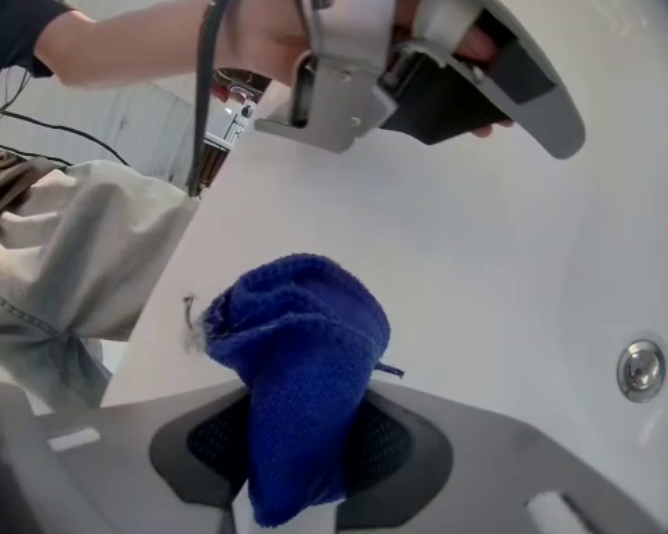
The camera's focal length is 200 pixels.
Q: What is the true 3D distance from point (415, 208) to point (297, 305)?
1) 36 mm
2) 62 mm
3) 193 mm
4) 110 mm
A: 3)
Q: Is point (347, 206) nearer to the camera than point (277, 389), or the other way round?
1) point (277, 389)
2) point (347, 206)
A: 1)
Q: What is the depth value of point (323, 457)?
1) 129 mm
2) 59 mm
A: 2)
